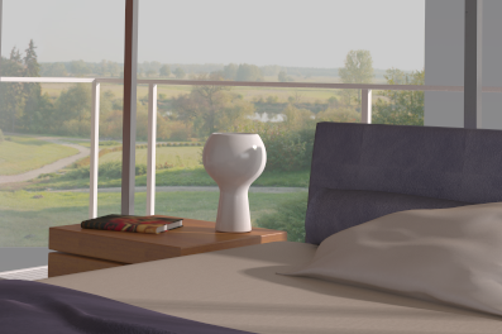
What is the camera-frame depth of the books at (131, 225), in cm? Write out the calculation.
Edges: (82, 221), (181, 226)
Actual span across the line of sight ≈ 35.5 cm
Span in the image = √((181 - 82)² + (226 - 221)²) = 99 px
Focal length ≈ 1120 px
Distance = focal length · actual span / span in the image = 1120 · 35.5 / 99 = 401.6 cm
